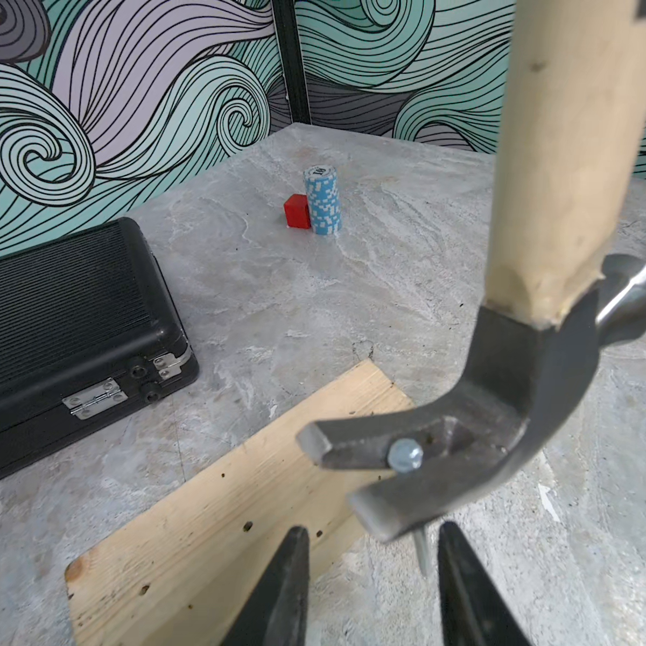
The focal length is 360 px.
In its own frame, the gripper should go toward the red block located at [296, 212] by 0.100 meters left and 0.002 meters up.
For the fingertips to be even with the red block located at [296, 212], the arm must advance 0.426 meters.
